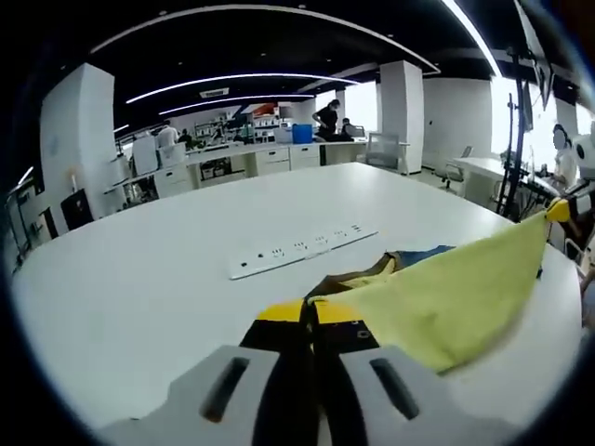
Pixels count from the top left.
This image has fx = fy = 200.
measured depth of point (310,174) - 0.826 metres
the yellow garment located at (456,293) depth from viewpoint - 0.174 metres
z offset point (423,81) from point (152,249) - 3.257 metres
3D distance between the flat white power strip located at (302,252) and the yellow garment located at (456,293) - 0.247 metres
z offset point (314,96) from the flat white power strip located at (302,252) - 5.905 metres
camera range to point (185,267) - 0.295 metres
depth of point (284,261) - 0.309 metres
